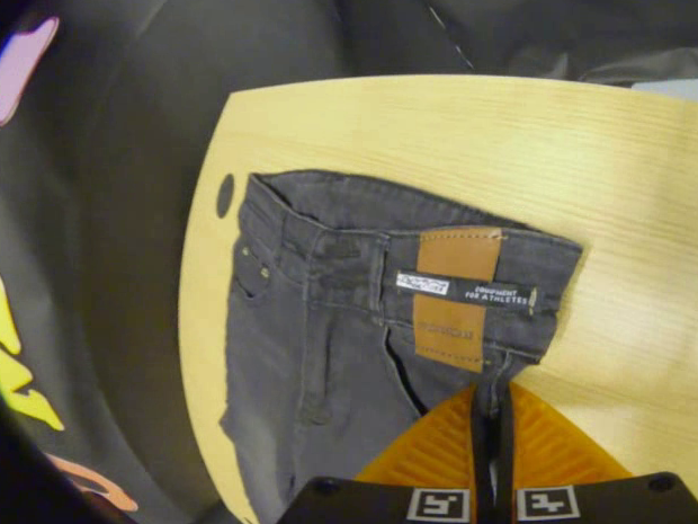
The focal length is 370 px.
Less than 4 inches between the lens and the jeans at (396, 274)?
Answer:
No.
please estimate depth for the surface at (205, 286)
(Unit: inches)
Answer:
18.7
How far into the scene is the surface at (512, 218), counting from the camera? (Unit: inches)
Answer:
6.2
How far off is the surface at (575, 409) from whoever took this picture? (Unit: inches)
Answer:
5.2
